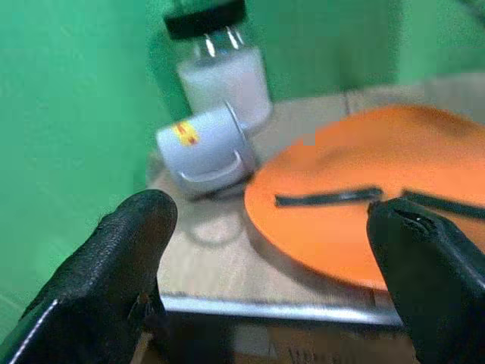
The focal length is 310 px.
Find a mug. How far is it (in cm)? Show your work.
Position in the image: (206, 146)
Opposite edges: (167, 169), (246, 136)
Apparent span = sqrt((246 - 167)^2 + (169 - 136)^2) = 86 px
True span ≈ 8.3 cm
Distance = focal length * true span / apparent span = 310 * 8.3 / 86 = 29.9 cm
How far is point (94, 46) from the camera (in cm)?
30.6
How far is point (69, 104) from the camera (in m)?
0.281
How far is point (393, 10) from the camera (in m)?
0.369
